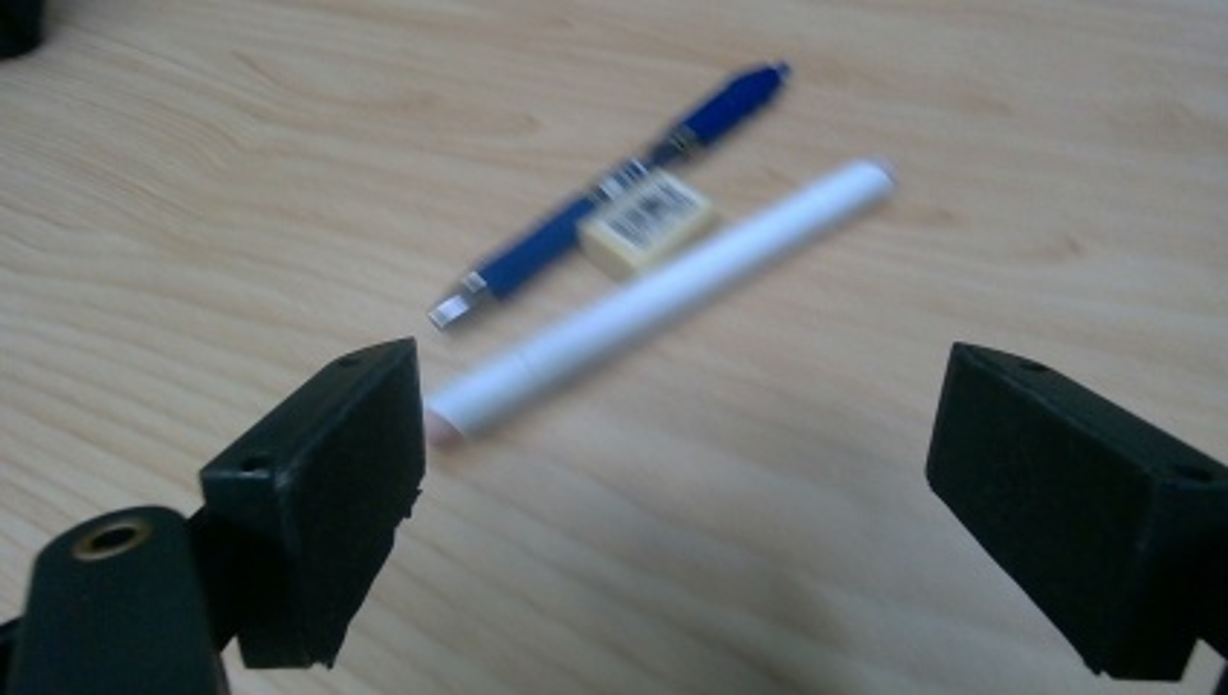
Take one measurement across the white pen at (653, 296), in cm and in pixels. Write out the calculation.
Real size ≈ 1.2 cm
Endpoints: (644, 279), (668, 322)
Size in pixels = √((668 − 644)² + (322 − 279)²) = 49 px
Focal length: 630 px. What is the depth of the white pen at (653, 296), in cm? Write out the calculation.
Depth = focal length × real size ÷ size in pixels = 630 × 1.2 ÷ 49 = 15.4 cm
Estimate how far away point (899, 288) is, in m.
0.165
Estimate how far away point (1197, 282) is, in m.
0.160
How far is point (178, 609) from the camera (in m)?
0.051
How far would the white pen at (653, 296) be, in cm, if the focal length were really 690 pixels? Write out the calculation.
Depth = focal length × real size ÷ size in pixels = 690 × 1.2 ÷ 49 = 16.9 cm
